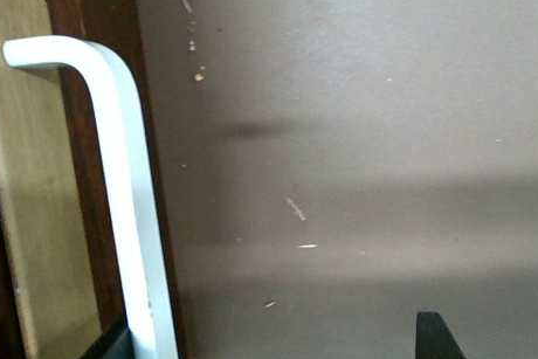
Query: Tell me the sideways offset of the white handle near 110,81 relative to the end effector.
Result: I'd say 0.047 m left.
